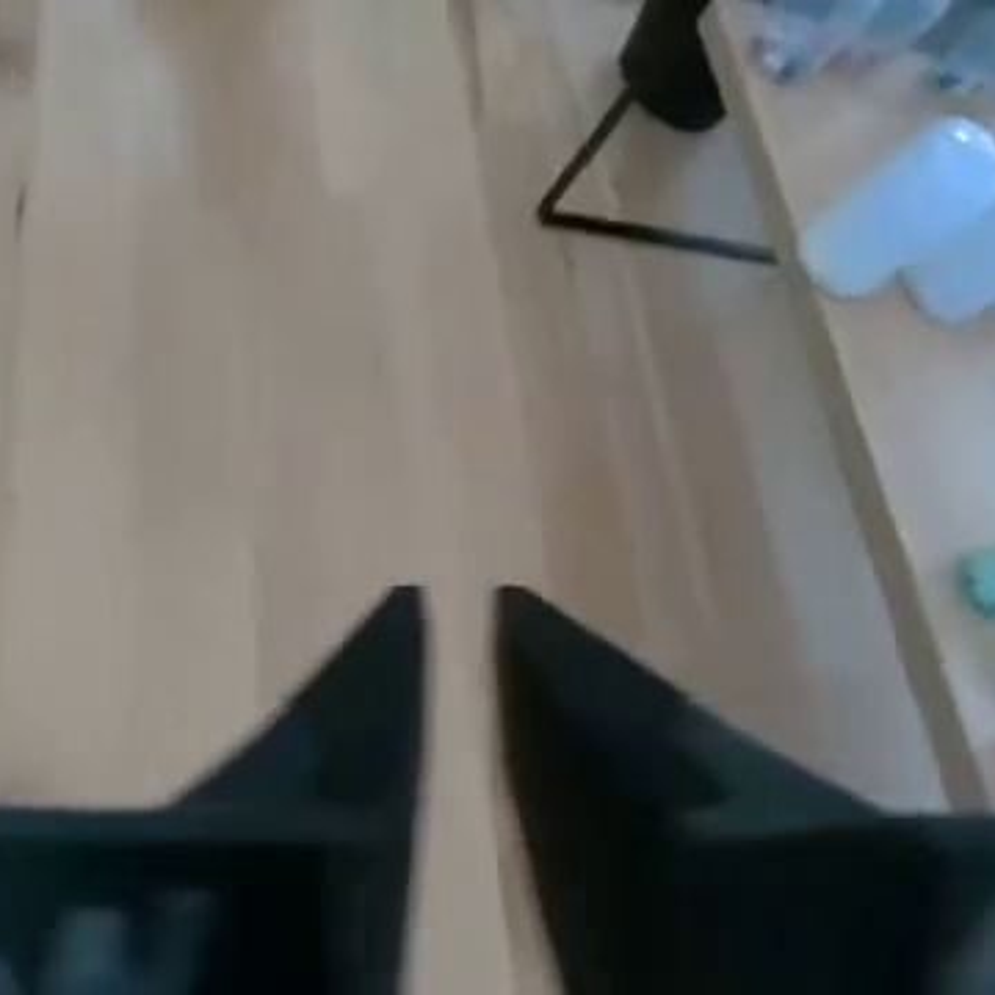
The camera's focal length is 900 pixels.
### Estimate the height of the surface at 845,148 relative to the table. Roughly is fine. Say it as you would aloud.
one hundred fifty millimetres

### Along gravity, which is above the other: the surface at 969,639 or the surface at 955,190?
the surface at 955,190

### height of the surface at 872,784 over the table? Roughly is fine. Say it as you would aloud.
zero millimetres

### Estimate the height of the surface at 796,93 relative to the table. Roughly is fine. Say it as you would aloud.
one hundred forty-nine millimetres

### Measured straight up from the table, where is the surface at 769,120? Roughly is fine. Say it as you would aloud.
one hundred fifty millimetres

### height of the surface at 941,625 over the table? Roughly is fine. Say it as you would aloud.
one hundred forty-eight millimetres

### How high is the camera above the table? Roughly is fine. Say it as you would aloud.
three hundred forty-three millimetres

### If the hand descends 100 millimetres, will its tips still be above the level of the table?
yes

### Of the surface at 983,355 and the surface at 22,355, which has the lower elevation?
the surface at 22,355

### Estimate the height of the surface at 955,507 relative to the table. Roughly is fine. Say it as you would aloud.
one hundred forty-eight millimetres

